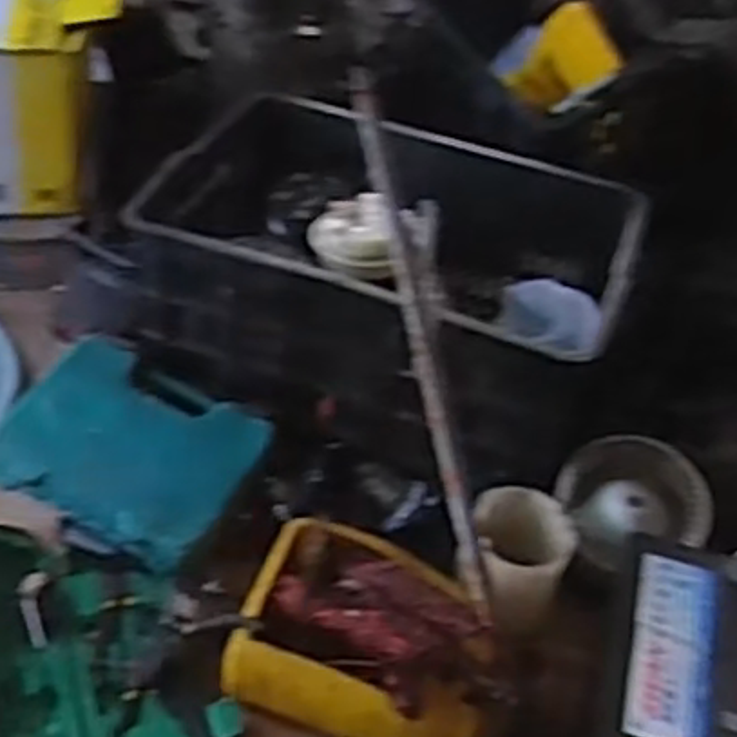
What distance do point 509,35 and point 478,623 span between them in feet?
3.245

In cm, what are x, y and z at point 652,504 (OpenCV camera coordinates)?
(28.0, 13.4, 107.4)

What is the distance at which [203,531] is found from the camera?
3.386 ft

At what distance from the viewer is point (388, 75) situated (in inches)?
73.90

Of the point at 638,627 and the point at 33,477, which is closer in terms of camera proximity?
the point at 638,627

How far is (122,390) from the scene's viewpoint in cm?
112.6

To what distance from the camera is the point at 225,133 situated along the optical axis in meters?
1.284

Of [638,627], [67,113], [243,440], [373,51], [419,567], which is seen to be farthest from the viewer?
[373,51]

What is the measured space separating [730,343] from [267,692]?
0.679 meters

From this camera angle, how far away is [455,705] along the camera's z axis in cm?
95.8

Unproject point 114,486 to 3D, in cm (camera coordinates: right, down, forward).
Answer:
(-24.7, 11.5, 105.1)

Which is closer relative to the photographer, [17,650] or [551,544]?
[17,650]

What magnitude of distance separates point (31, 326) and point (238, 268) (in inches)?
15.06

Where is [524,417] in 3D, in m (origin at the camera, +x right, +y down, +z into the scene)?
(0.158, 0.050, 1.101)

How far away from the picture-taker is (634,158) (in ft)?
5.024

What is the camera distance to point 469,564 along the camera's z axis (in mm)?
908

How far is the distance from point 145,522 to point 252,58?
62.8 cm

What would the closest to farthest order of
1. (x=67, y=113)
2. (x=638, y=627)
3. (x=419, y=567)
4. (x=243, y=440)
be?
1. (x=638, y=627)
2. (x=419, y=567)
3. (x=243, y=440)
4. (x=67, y=113)

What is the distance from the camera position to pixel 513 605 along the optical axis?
105.3cm

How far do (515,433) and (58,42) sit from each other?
0.697m

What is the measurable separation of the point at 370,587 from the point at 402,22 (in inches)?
47.35

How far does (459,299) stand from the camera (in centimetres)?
138.5

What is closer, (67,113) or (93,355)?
(93,355)
